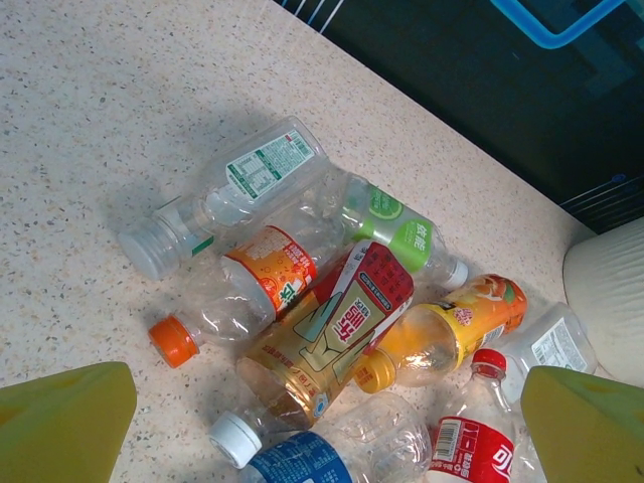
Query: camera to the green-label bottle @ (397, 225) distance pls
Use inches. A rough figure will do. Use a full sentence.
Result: The distance between the lens and the green-label bottle @ (397, 225) is 13 in.
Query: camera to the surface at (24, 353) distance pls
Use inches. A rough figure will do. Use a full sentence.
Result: The distance between the lens and the surface at (24, 353) is 9 in.
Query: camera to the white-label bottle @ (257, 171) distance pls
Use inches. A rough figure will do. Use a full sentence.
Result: The distance between the lens and the white-label bottle @ (257, 171) is 11 in.
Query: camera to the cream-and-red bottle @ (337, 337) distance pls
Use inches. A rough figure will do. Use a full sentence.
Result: The distance between the lens and the cream-and-red bottle @ (337, 337) is 10 in.
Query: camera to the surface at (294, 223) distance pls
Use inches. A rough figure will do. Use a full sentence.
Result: The distance between the lens and the surface at (294, 223) is 11 in.
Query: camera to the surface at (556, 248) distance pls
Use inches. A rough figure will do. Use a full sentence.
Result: The distance between the lens and the surface at (556, 248) is 24 in.
